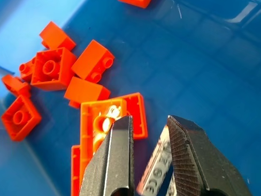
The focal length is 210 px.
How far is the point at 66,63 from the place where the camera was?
0.177m

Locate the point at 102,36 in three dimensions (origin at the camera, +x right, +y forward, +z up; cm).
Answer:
(-2.6, 19.5, 5.7)

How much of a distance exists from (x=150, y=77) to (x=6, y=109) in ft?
0.492

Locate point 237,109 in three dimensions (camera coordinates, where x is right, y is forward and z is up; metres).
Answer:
(0.068, 0.138, -0.007)

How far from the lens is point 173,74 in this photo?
0.160 m

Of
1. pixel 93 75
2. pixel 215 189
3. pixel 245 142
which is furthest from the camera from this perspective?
pixel 93 75

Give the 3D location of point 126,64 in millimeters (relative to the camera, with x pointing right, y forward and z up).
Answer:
(-3, 178, 27)

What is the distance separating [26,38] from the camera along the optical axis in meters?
0.203

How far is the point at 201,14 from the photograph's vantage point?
16.6cm

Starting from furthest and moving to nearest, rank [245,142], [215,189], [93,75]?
[93,75] → [245,142] → [215,189]

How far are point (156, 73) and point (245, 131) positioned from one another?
0.072 meters

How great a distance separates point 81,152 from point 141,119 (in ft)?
0.157

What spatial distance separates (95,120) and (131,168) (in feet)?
0.297

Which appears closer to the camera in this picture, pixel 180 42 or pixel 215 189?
pixel 215 189

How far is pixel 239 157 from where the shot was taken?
0.427ft

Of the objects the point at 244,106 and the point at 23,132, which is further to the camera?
the point at 23,132

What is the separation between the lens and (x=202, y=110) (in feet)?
0.476

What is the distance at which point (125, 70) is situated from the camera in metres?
0.177

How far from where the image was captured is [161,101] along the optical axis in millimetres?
157

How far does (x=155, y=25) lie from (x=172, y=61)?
0.125ft

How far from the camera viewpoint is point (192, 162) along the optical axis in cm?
6.7

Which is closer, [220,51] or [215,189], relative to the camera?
[215,189]
